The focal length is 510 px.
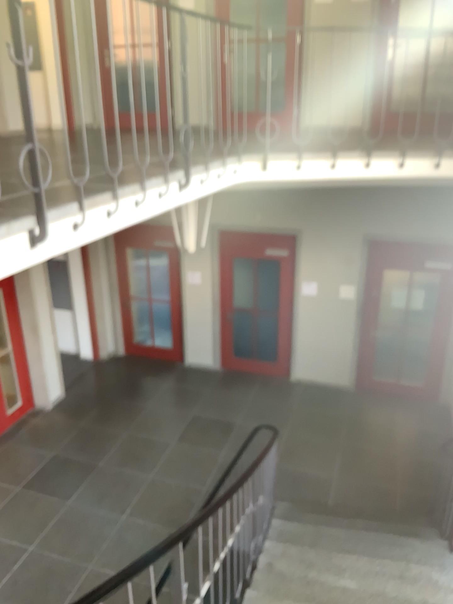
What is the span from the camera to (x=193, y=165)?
3688 millimetres

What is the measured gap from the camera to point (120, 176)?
2900 mm

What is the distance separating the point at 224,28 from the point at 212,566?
10.7 feet

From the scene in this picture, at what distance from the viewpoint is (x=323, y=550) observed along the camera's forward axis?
4148mm

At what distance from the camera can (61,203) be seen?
2.36 metres

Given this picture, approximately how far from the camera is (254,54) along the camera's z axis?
12.6ft

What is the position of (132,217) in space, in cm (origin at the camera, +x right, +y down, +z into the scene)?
(-53, -46, 285)

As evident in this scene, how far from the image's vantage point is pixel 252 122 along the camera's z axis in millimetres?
3988

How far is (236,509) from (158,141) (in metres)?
2.21

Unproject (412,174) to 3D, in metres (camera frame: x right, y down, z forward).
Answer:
(1.58, -1.07, 4.36)

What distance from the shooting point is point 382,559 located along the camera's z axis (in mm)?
4074

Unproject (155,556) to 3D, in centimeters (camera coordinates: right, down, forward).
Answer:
(-27, 98, 196)

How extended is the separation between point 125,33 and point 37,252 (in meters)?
1.16

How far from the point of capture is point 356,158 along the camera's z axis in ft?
14.1

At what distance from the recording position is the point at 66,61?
208 cm

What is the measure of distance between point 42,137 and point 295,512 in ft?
13.8

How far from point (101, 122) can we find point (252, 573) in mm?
3090
